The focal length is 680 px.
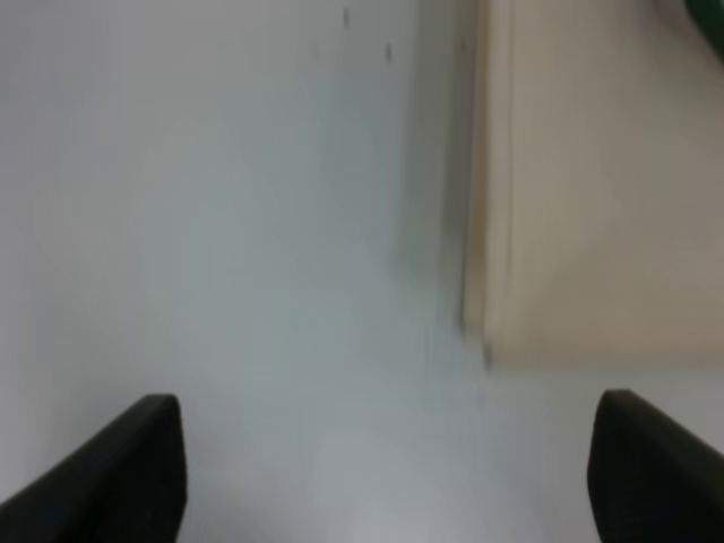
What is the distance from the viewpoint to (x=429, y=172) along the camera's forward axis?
1.062ft

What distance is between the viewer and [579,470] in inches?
13.75

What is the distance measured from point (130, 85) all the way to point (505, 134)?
171mm

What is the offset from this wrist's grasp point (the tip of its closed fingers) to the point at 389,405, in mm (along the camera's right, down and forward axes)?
(7, 34, 218)

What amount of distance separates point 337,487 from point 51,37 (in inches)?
9.89

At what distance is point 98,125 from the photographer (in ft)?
1.04

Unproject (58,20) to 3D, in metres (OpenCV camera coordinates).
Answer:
(-0.139, -0.114, 0.310)

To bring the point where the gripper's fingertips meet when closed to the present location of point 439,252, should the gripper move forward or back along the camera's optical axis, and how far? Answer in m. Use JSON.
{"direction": "forward", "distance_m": 0.206}

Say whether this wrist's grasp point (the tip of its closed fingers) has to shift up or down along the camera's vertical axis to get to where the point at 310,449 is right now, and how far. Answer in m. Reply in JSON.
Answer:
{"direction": "down", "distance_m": 0.057}

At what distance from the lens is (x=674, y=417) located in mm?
346

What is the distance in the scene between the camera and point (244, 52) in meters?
0.31

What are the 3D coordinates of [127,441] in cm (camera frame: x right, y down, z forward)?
(-3.5, 2.4, 10.1)

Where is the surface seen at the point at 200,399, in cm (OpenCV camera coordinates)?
(-8.2, 6.1, 33.9)

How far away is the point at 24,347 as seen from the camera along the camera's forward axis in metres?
0.33

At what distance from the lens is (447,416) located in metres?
0.34

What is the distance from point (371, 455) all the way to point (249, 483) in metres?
0.06

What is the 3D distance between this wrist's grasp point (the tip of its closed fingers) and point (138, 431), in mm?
43

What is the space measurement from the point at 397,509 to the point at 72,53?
0.877 ft

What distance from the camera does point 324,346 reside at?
33.6 centimetres

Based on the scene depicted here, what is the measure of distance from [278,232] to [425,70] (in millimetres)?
102

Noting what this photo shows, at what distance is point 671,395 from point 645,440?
0.878 ft

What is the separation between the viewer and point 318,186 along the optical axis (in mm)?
324
